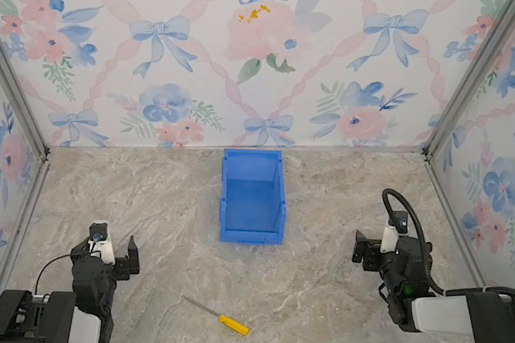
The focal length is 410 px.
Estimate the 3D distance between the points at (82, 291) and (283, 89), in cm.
72.9
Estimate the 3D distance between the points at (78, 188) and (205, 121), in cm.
40.7
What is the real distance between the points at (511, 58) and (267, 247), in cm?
71.4
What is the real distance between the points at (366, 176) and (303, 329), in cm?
50.4
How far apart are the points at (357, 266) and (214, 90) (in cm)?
58.4
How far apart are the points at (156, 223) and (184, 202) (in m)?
0.100
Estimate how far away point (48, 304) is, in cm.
51.8
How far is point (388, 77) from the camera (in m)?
1.068
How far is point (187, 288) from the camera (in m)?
0.952
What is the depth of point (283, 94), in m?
1.112
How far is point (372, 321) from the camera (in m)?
0.900
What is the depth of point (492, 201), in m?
0.994
